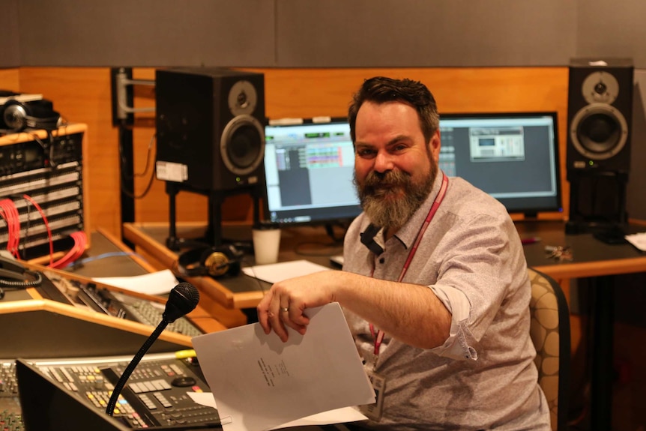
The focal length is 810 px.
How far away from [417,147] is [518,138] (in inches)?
60.2

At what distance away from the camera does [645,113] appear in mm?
3260

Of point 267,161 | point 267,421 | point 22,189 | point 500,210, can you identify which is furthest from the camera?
point 267,161

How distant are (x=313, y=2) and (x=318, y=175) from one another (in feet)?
2.37

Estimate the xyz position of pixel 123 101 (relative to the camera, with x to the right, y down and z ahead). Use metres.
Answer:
(-0.77, -0.44, 3.11)

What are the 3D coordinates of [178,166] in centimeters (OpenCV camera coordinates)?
(-50, -17, 278)

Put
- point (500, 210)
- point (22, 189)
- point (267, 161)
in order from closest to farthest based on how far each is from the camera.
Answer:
point (500, 210)
point (22, 189)
point (267, 161)

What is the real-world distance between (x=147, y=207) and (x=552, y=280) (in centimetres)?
183

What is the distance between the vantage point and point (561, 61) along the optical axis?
3430mm

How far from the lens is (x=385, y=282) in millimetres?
1431

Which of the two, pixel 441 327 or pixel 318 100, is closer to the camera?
pixel 441 327

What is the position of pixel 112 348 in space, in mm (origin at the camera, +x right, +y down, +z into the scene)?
(-467, 294, 1796)

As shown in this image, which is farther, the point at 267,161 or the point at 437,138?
the point at 267,161

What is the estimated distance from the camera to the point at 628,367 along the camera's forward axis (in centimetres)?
337

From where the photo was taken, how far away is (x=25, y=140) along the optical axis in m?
2.44

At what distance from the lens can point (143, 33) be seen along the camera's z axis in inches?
122

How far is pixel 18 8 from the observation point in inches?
119

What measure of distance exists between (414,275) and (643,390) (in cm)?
200

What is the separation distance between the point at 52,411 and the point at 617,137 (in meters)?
2.60

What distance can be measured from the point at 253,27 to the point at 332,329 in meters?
2.12

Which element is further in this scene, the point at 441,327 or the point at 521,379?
the point at 521,379

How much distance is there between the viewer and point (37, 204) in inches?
98.2

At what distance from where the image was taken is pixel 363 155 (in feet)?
6.14
